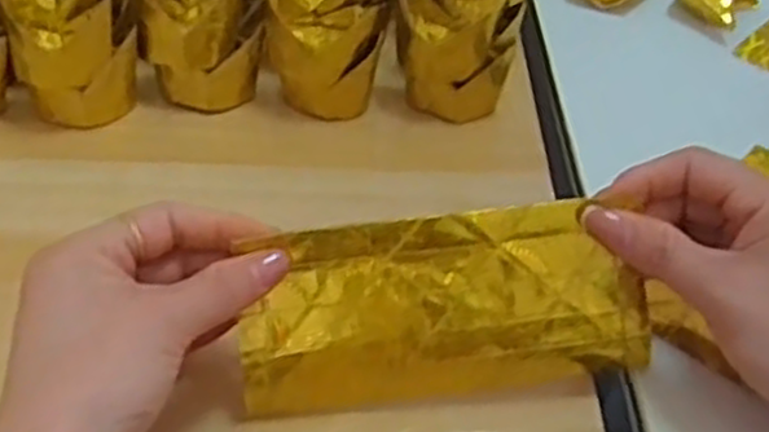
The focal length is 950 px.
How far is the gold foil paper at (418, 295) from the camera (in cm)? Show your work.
Opposite edges: (235, 330), (640, 280)
Actual size ≈ 15.0 cm
Size in the image = √((640 - 235)² + (330 - 280)²) = 408 px
Depth = focal length × actual size / size in the image = 950 × 15.0 / 408 = 34.9 cm
